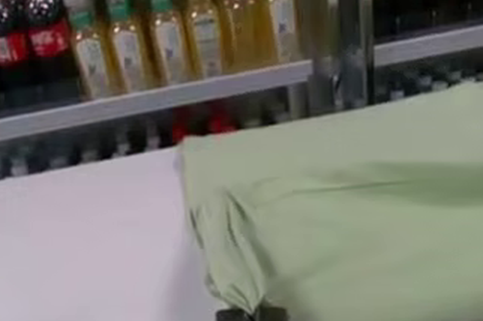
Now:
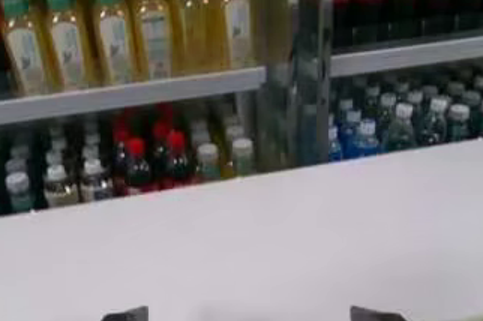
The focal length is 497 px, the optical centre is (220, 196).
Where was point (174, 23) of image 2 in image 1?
[223, 24]
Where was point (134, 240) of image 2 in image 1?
[177, 176]
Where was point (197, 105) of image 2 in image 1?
[250, 104]
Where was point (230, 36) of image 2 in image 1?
[276, 33]
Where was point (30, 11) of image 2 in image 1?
[95, 24]
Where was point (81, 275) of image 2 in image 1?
[133, 200]
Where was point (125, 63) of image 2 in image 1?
[180, 64]
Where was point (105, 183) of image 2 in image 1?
hidden
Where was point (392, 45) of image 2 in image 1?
[437, 31]
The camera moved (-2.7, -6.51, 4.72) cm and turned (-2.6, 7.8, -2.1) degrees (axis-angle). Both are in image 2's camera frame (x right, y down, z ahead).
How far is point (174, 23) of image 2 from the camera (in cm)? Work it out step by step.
Same point in image 1: (223, 24)
Lens distortion: small
With the camera's turn undone = (223, 24) rotated by (2.6, -7.8, 2.1) degrees = (161, -4)
Disparity in y = -4 - 23 = -27 px
Pixels from centre = -4 - 196 = -200 px
Depth = (focal length * move down - pixels from centre * move ahead) / disparity = (497 * (-6.51) - (-200) * 4.72) / (-27) = (-3235.47 - (-944)) / (-27) = -2291.47 / (-27) = 84.9 cm
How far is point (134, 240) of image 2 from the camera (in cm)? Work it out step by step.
Same point in image 1: (177, 176)
Lens distortion: small
With the camera's turn undone = (177, 176) rotated by (2.6, -7.8, 2.1) degrees = (109, 150)
Disparity in y = 150 - 240 = -90 px
Pixels from centre = 150 - 196 = -46 px
Depth = (focal length * move down - pixels from centre * move ahead) / disparity = (497 * (-6.51) - (-46) * 4.72) / (-90) = (-3235.47 - (-217.12)) / (-90) = -3018.35 / (-90) = 33.5 cm
